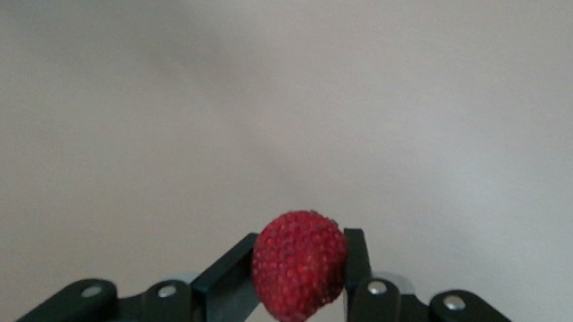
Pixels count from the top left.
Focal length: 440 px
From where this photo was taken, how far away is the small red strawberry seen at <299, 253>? Around 0.13 metres.
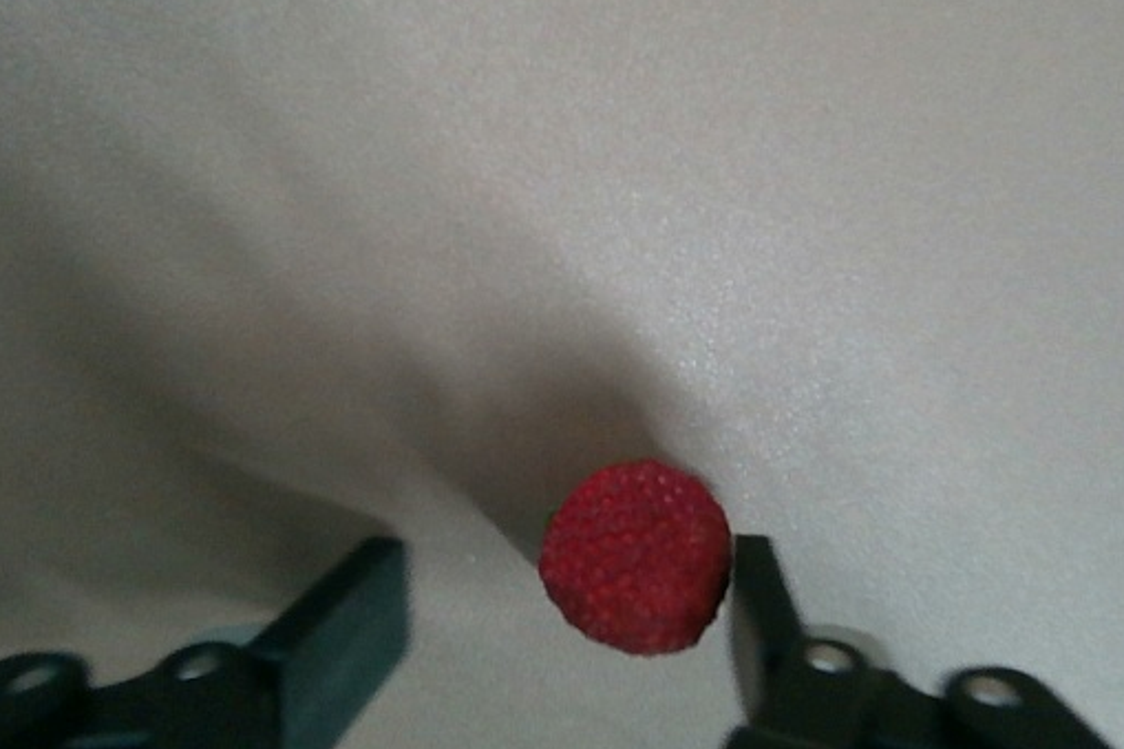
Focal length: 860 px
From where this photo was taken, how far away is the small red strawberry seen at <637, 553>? Around 0.13 metres.
